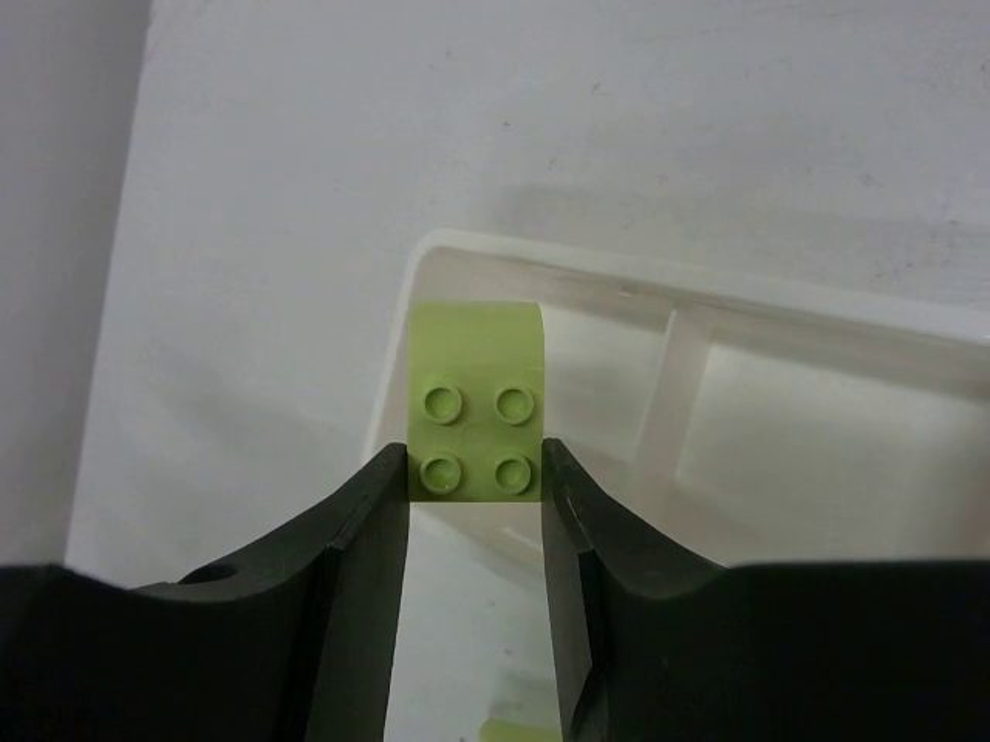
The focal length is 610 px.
Q: The white tray is how far from the camera in centimetres?
A: 15.4 centimetres.
Q: Before the grasp: does the four-stud lime-green brick fit within a 1.9 centimetres grip aperture? Reply YES or NO.
A: NO.
Q: In the real world, how long is the four-stud lime-green brick in centimetres?
A: 4.6 centimetres.
Q: what is distance of the four-stud lime-green brick to the camera
I need it in centimetres.
A: 13.8 centimetres.
